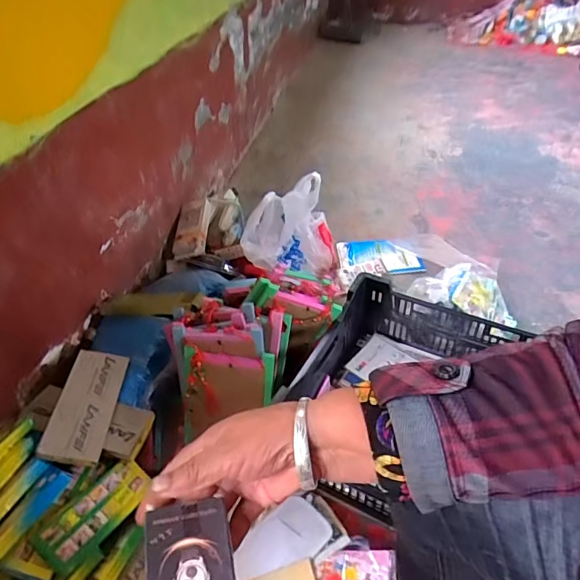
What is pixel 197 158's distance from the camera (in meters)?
1.50

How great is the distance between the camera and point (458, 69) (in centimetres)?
226.3

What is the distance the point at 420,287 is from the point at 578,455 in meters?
0.76

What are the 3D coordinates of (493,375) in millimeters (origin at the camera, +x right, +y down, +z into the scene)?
(145, 61, 323)

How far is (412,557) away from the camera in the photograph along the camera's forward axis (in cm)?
48.0

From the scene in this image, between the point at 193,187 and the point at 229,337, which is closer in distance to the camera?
the point at 229,337

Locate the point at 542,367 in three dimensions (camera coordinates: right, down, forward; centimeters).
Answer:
(18.1, 5.6, 32.7)

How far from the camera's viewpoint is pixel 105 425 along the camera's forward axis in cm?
76.3

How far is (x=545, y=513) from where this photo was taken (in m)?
0.35

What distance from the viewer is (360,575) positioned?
64.7cm

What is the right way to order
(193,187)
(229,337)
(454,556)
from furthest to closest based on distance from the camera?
(193,187)
(229,337)
(454,556)

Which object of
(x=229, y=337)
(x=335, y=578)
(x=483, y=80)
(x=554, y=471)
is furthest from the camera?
(x=483, y=80)

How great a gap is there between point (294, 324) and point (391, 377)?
56.4cm

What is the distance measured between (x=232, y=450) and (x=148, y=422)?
53.8cm

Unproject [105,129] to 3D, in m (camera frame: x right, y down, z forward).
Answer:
(-0.404, -0.351, 0.996)

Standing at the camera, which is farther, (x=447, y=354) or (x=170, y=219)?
(x=170, y=219)

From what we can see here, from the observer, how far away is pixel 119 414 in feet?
2.59

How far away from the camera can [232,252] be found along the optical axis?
120.3cm

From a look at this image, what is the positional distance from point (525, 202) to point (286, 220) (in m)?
0.82

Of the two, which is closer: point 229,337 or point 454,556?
point 454,556

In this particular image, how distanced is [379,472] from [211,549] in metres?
0.13

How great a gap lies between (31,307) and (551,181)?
1563mm

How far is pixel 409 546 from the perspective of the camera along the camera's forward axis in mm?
466
